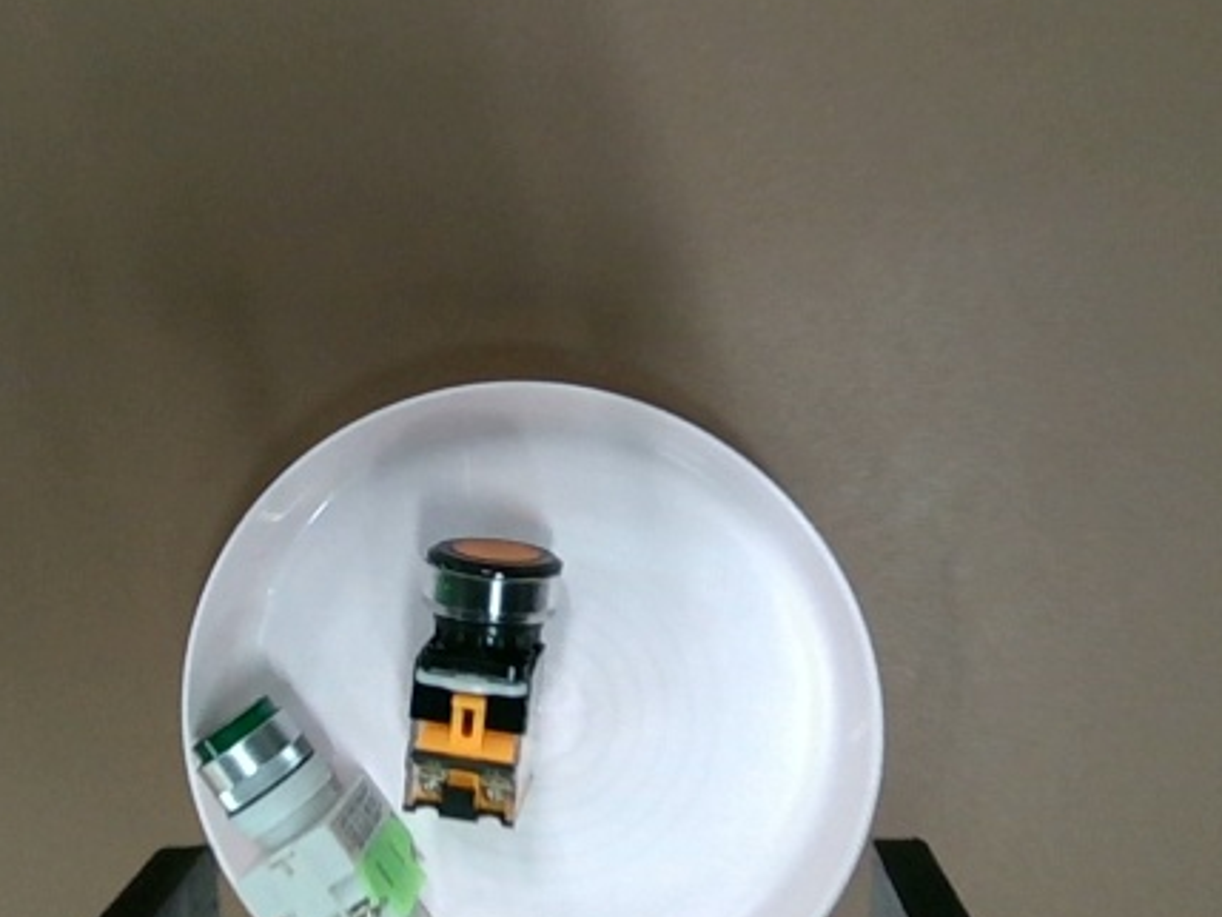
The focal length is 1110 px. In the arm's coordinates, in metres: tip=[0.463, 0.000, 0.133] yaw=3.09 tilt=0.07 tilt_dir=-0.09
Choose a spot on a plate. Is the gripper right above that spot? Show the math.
Plate: at (682, 847)
Spot straight below the gripper: (607, 627)
Error right in the image: about 0.019 m
Error up in the image: about -0.062 m
Image right, in the arm's axes = (cos(yaw), sin(yaw)) = (cos(3.09), sin(3.09)) = (-0.999, 0.052)
Image up, in the arm's axes = (-sin(yaw), cos(yaw)) = (-0.052, -0.999)
Move = error right * image right + error up * image up = 0.019 * (-0.999, 0.052) + (-0.062) * (-0.052, -0.999) = (-0.016, 0.063) m
Target = tip + move = (0.463, 0.000) + (-0.016, 0.063) = (0.447, 0.063) m
Distance to move = sqrt((-0.016)^2 + 0.063^2) = 0.065 m
Lined up (within 0.02 m)? 0.065 >= 0.02, so no
